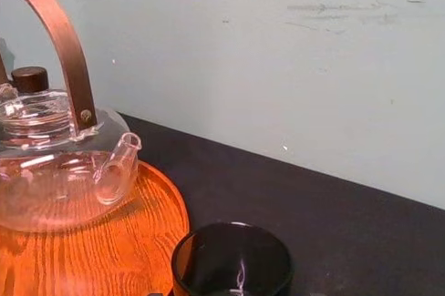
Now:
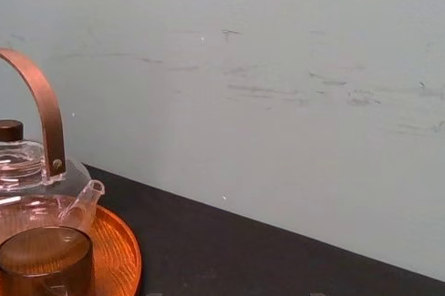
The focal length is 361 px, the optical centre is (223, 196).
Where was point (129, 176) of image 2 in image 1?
[177, 127]
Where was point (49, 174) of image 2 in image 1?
[78, 128]
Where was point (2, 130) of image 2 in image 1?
[23, 79]
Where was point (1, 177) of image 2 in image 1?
[29, 134]
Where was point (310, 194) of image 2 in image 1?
[393, 140]
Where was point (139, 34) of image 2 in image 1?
out of view
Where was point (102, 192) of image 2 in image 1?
[139, 147]
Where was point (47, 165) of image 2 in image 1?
[74, 117]
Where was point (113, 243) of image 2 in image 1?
[159, 205]
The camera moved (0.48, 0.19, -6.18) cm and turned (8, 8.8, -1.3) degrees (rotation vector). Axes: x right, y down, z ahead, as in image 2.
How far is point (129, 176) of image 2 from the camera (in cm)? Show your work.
In image 1: (177, 127)
Lens distortion: small
With the camera's turn undone = (177, 127) rotated by (-8, -8.8, 1.3) degrees = (121, 175)
Disparity in x = 121 - 129 = -8 px, too small to triangulate
Estimated depth ~ 56.7 cm
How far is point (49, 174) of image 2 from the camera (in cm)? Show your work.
In image 1: (78, 128)
Lens distortion: small
With the camera's turn undone = (78, 128) rotated by (-8, -8.8, 1.3) degrees = (13, 172)
Disparity in x = 13 - 49 = -36 px
Pixels from centre = 13 - 223 = -210 px
Depth = (focal length * move right - pixels from centre * move ahead) / disparity = (361 * 0.48 - (-210) * (-6.18)) / (-36) = (173.28 - 1297.8) / (-36) = -1124.52 / (-36) = 31.2 cm
